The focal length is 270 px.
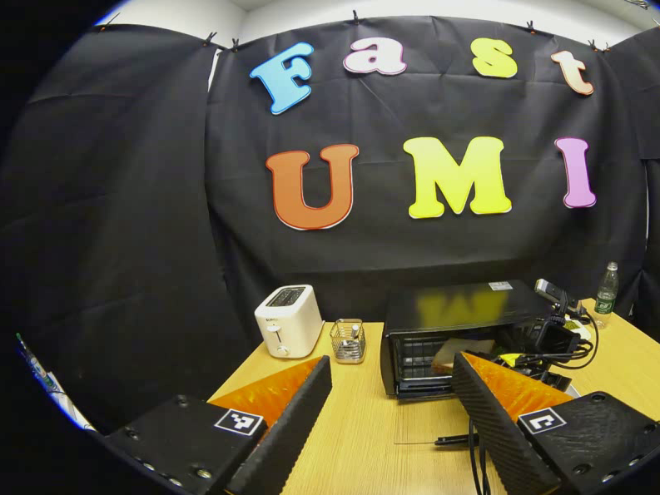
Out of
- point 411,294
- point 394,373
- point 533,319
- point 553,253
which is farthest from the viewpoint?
point 553,253

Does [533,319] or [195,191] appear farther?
[195,191]

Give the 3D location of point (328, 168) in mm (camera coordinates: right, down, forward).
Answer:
(-13, -271, 778)

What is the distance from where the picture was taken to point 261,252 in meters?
0.85

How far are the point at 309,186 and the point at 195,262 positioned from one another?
0.45 m

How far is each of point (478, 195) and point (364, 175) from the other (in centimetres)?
34.9

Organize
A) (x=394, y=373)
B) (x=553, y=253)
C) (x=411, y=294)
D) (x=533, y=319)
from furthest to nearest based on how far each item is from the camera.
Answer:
(x=553, y=253), (x=411, y=294), (x=394, y=373), (x=533, y=319)

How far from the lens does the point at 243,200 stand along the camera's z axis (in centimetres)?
83.4

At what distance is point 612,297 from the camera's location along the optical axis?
0.35 metres

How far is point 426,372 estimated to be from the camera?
16.80 inches

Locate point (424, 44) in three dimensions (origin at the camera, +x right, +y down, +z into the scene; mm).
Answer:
(267, -827, 634)

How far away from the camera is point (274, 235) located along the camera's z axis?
32.96 inches

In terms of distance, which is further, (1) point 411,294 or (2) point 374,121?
(2) point 374,121

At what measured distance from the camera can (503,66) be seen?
573 mm

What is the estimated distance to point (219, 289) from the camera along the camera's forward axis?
33.04 inches

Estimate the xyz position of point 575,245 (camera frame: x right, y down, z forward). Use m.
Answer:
(0.787, -0.004, 0.590)

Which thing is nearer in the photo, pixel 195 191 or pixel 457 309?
pixel 457 309

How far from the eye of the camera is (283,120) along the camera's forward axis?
2.594ft

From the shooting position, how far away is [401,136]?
0.72 metres

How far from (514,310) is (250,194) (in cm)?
81.0

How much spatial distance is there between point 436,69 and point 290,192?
67.8cm

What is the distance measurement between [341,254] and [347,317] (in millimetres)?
229

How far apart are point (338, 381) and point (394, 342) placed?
21.3cm
